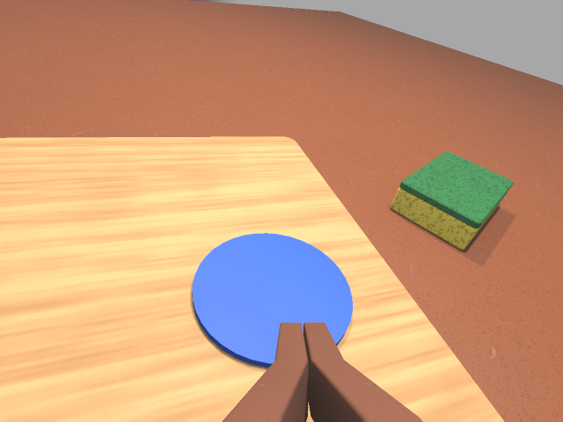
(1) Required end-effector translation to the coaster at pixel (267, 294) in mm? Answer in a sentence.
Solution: 14 millimeters left, 3 millimeters up and 52 millimeters forward to get there.
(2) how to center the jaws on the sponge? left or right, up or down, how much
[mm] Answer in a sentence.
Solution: The offset is 117 millimeters right and 49 millimeters up.
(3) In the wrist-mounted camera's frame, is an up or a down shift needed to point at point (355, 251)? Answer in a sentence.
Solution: Move the hand up.
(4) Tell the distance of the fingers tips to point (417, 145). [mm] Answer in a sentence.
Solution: The gap is 317 millimeters.
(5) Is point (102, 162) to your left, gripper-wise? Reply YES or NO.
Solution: YES
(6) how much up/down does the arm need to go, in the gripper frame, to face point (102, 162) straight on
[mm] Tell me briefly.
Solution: 76 millimeters up in the wrist view.
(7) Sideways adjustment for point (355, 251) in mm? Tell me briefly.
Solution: Roughly 43 millimeters right.
